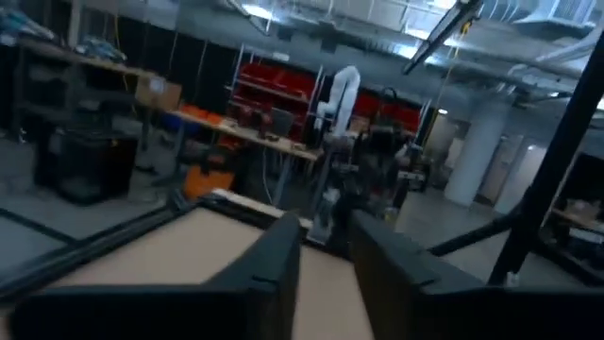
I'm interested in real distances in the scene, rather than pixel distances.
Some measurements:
I'm wondering how far point 475,90 is from point 463,187. Round it.
Answer:
About 1.5 metres.
Tell me the distance between point 87,98 and point 338,129. Round it.
Answer:
About 2.7 metres.
Point 215,164 or point 243,43, which one's closer?
Answer:
Point 215,164.
Is point 338,129 more distant from the camera than 5.2 metres?
Answer:
No.
